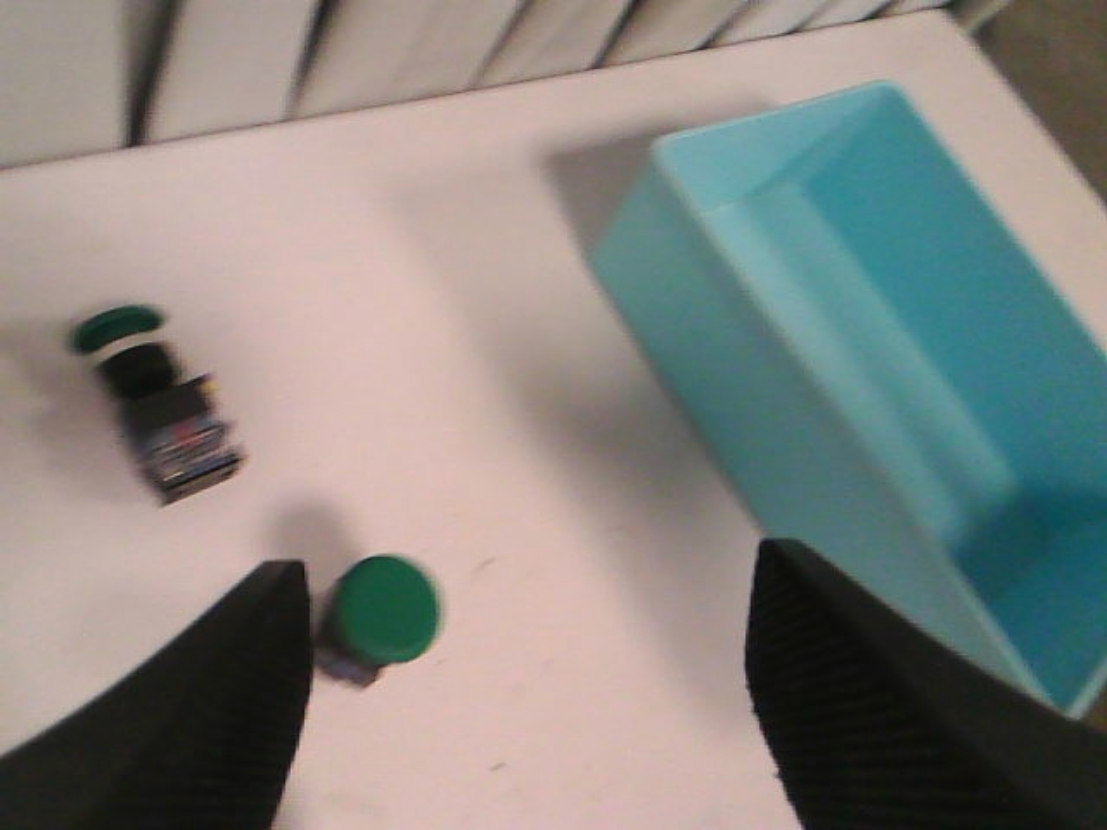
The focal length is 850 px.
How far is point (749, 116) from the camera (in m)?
0.442
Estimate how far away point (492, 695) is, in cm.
37.4
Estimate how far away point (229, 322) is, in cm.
39.1
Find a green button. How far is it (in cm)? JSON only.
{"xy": [386, 604], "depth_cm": 29.6}
